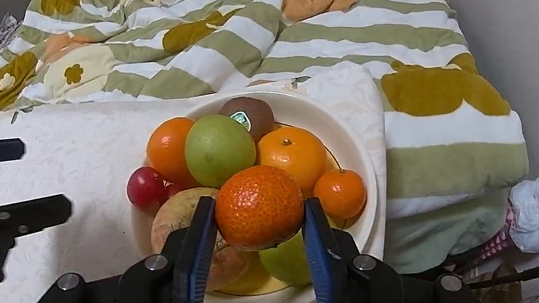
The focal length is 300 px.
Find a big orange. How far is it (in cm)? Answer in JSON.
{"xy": [166, 141], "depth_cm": 23.4}
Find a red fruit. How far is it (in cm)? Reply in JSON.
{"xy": [145, 185], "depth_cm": 21.5}
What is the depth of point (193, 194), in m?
0.190
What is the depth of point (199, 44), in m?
0.598
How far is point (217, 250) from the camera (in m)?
0.165
